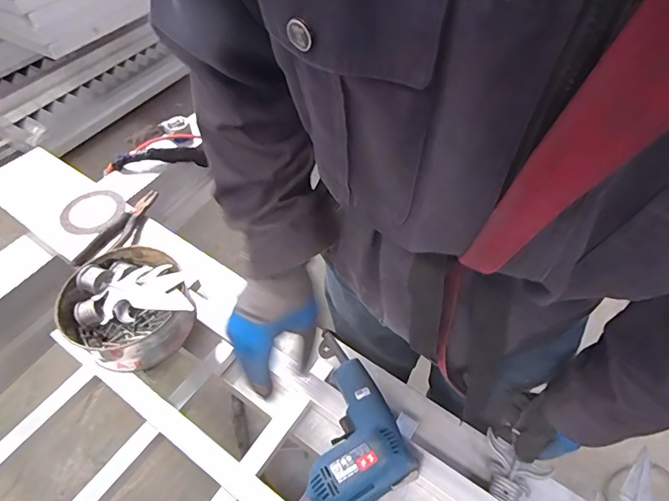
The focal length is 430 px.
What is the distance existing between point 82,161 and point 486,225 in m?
2.112

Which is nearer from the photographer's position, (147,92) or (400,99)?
(400,99)

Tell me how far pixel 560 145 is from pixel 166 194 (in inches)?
37.43

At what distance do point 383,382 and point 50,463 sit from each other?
1043 mm

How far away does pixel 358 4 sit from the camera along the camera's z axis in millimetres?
196

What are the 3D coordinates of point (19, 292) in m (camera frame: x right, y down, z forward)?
(-0.577, 0.077, 0.800)

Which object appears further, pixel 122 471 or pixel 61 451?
pixel 61 451

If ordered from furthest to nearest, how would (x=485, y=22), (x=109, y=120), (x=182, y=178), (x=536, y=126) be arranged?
(x=109, y=120), (x=182, y=178), (x=536, y=126), (x=485, y=22)

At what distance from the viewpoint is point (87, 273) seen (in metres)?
0.596

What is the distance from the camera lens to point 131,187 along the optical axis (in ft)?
3.148

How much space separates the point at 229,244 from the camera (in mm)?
1646

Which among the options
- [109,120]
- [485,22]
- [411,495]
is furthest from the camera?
[109,120]

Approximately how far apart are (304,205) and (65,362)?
1264 millimetres

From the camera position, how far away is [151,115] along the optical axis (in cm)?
213.7

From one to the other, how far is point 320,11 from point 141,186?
87.7 cm

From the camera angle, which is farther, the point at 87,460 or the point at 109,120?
the point at 109,120

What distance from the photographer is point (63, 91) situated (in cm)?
202.2

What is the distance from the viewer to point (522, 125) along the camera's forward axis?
0.632ft

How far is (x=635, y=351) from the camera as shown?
1.304 ft

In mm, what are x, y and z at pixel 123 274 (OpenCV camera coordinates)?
(-295, 34, 610)

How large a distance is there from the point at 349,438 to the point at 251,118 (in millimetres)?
367

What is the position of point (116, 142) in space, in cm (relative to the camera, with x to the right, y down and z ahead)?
(-101.9, -50.5, 203.8)

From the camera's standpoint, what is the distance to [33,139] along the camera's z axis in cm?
194.3
